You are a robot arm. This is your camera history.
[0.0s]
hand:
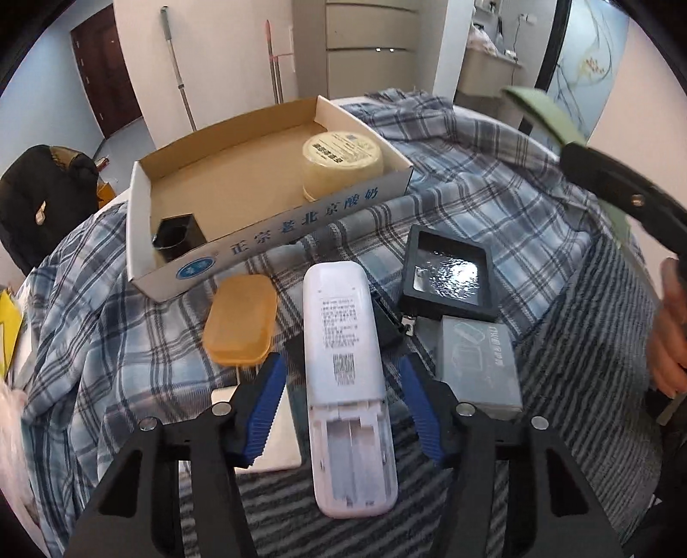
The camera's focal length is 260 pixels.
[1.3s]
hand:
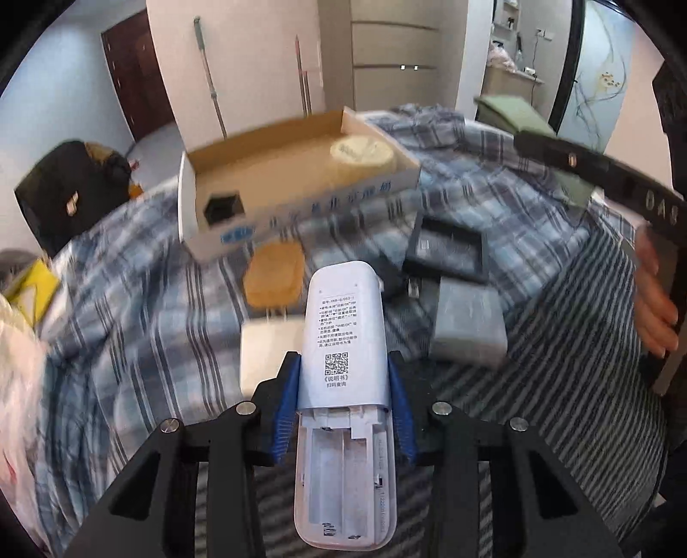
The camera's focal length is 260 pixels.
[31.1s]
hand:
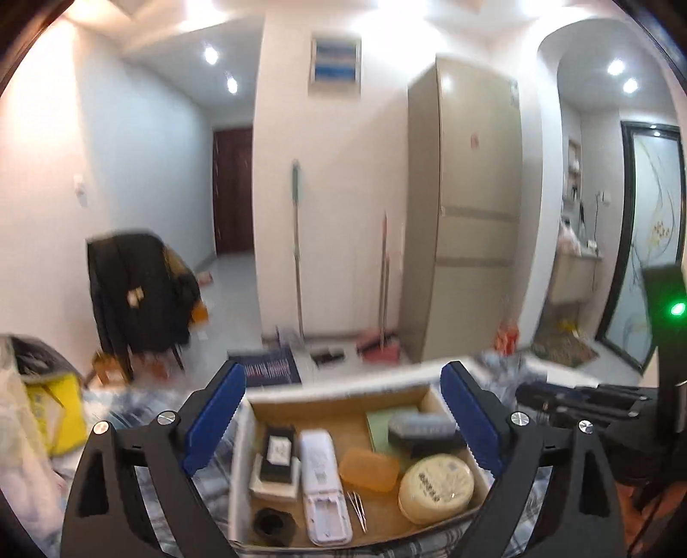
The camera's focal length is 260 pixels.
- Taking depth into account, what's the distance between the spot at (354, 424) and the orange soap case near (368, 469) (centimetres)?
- 7.7 centimeters
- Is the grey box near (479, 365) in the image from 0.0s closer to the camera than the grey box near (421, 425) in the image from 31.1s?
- yes
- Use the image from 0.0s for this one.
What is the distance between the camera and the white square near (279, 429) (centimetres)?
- 12.1 centimeters
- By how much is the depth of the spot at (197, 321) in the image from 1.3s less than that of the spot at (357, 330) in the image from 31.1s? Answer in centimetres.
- 163.4 centimeters
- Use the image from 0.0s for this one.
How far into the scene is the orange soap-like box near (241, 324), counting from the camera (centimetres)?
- 14.7 centimeters
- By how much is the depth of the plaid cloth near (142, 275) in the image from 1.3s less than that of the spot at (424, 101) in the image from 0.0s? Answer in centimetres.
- 12.0 centimeters
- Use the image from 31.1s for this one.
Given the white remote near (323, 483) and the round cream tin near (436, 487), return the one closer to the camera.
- the round cream tin
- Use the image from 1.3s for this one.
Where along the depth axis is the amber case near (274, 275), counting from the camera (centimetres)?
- 18.9 centimeters
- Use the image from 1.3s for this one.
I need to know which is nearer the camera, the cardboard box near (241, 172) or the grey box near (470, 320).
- the grey box
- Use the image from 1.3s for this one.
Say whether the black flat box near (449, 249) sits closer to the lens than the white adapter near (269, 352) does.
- no
